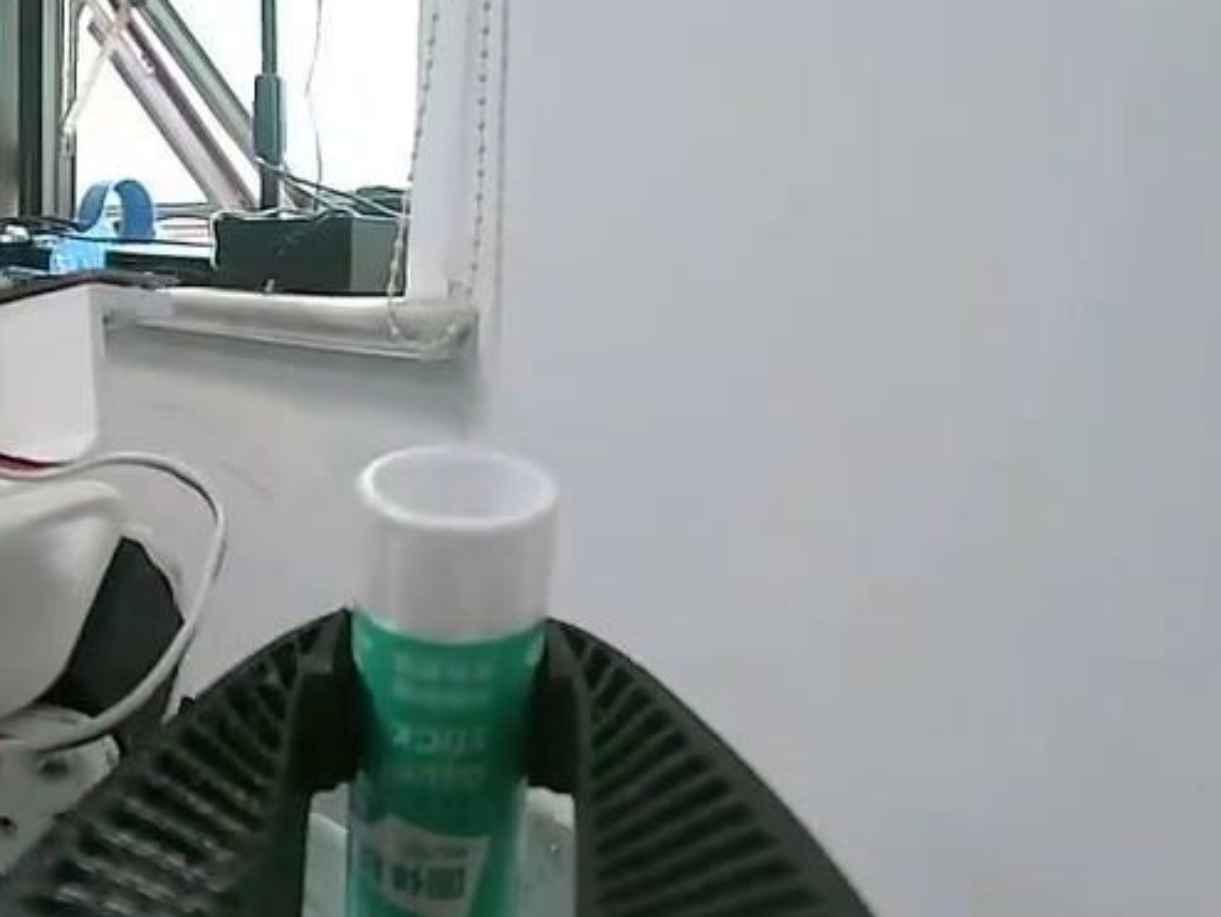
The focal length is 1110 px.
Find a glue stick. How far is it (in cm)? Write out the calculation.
Location: (446, 718)
Edges: (367, 725), (528, 732)
Apparent size = √((528 − 367)² + (732 − 725)²) = 161 px
Actual size ≈ 1.7 cm
Depth = focal length × actual size ÷ apparent size = 1110 × 1.7 ÷ 161 = 11.7 cm
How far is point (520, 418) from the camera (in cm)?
56.4
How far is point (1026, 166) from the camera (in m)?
0.390
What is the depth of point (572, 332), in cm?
53.7
